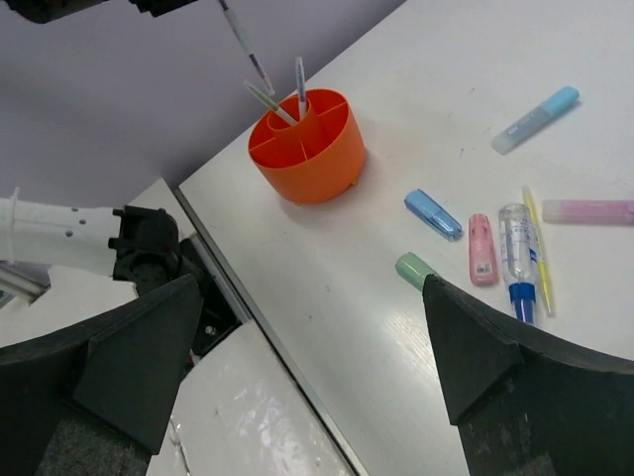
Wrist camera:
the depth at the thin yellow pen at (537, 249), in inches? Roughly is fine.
I'd say 15 inches.
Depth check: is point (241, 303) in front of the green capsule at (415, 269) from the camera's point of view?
No.
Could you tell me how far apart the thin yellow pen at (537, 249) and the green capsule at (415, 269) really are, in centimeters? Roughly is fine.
The distance is about 12 centimeters.
